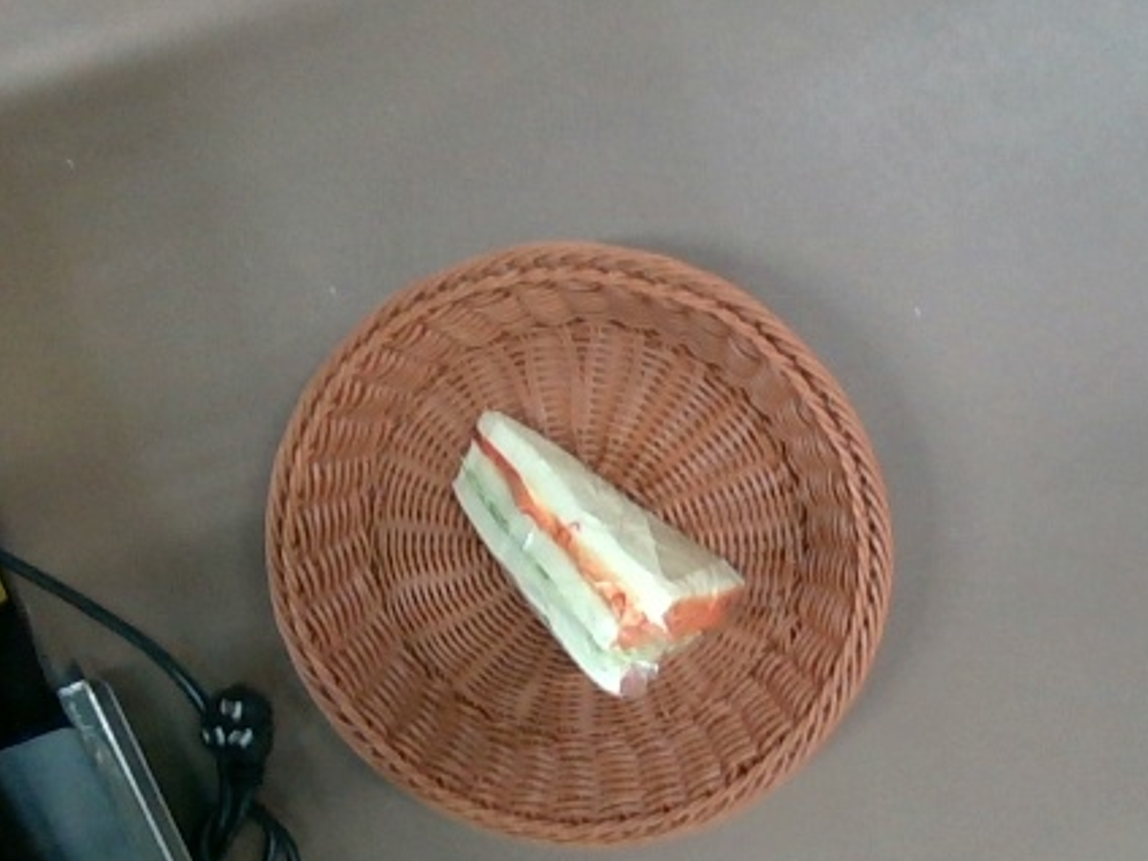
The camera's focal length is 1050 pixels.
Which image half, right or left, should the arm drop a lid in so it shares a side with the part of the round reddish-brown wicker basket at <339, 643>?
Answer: left
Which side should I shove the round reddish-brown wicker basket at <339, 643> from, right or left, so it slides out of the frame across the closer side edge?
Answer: right
